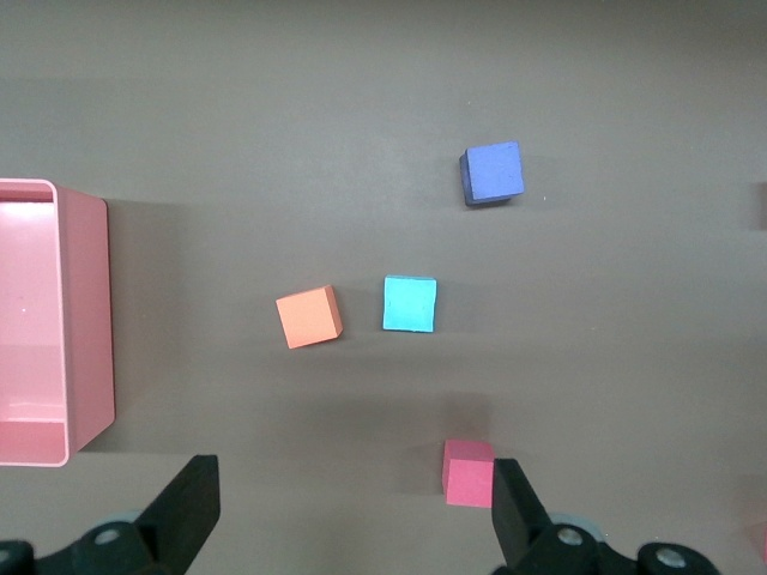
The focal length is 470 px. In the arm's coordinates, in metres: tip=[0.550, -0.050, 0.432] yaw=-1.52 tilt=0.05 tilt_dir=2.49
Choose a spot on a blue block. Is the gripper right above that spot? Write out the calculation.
Blue block: at (409, 296)
Going straight down, the gripper lands at: (388, 305)
Error right in the image ~ 0.024 m
Error up in the image ~ 0.011 m
Image right, in the arm's axes = (cos(yaw), sin(yaw)) = (cos(-1.52), sin(-1.52)) = (0.051, -0.999)
Image up, in the arm's axes = (-sin(yaw), cos(yaw)) = (0.999, 0.051)
Move = error right * image right + error up * image up = 0.024 * (0.051, -0.999) + 0.011 * (0.999, 0.051) = (0.012, -0.023) m
Goal = tip + move = (0.550, -0.050) + (0.012, -0.023) = (0.562, -0.073) m
Distance to move = sqrt(0.012**2 + (-0.023)**2) = 0.026 m
Lined up (within 0.02 m)? 0.026 >= 0.02, so no
